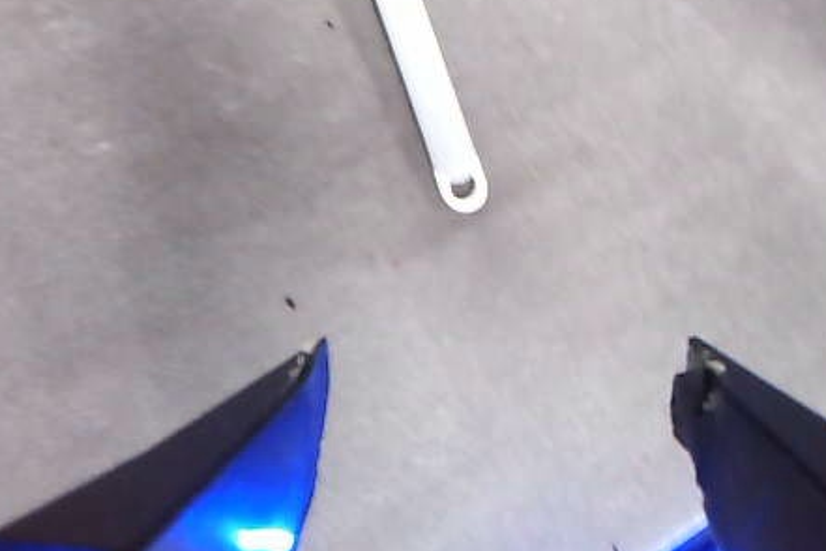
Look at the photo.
Check the distance from my fingertips to the spot at (401, 10). (in cm) Leave out the unit. Answer: 26.5
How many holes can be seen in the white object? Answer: Just one
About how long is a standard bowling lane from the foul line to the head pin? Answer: It is about 60 feet, or roughly 18 metres, long.
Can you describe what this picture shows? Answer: A long white handle with a hole in its rounded end lies on a grey surface, with two dark gripper fingers, one lit bright blue, reaching in from the bottom.
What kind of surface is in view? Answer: A plain greyish surface
